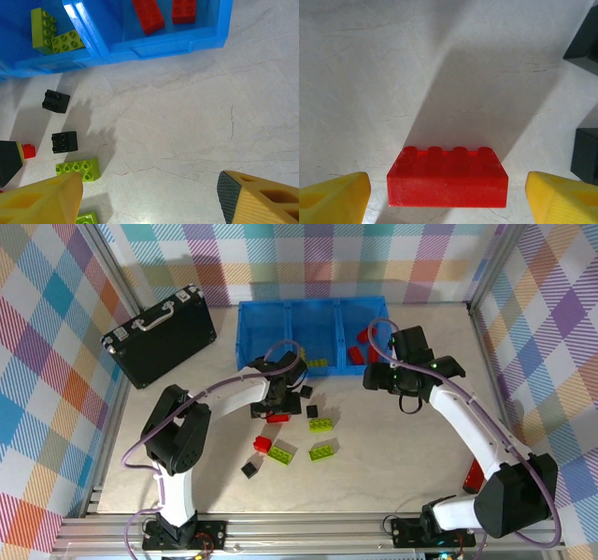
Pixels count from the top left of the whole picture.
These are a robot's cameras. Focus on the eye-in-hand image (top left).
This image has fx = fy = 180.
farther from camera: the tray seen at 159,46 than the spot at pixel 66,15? no
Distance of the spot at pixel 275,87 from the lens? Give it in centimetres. Close to 23.5 cm.
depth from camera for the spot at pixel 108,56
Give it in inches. 9.3 in from the camera.
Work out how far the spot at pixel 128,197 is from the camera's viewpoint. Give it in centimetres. Depth: 27.2 cm.
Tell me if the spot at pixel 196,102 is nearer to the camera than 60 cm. yes
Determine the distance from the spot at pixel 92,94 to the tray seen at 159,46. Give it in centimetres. Best guess: 13.5 cm.
